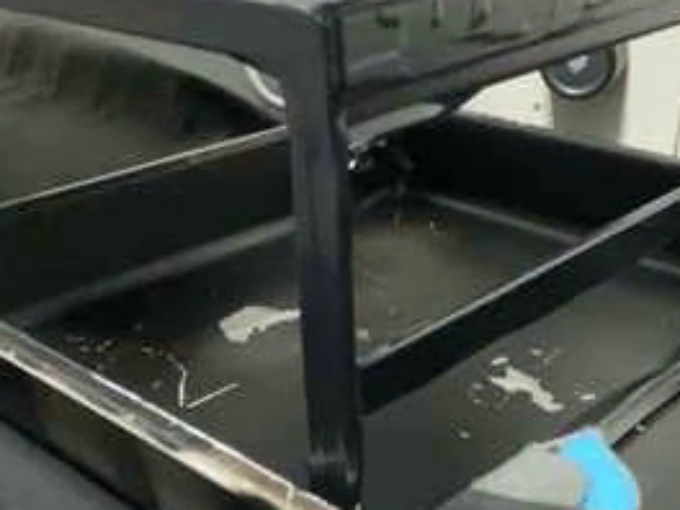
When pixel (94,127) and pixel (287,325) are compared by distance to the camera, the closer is pixel (287,325).
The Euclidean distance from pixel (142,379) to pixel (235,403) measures 3.8 cm.
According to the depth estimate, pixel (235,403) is 37.9 cm from the camera.
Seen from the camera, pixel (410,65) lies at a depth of 23.0 cm.
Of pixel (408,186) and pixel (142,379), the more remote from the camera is pixel (408,186).
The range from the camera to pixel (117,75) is 70.3 cm.
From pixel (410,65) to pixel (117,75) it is 49.9 cm.
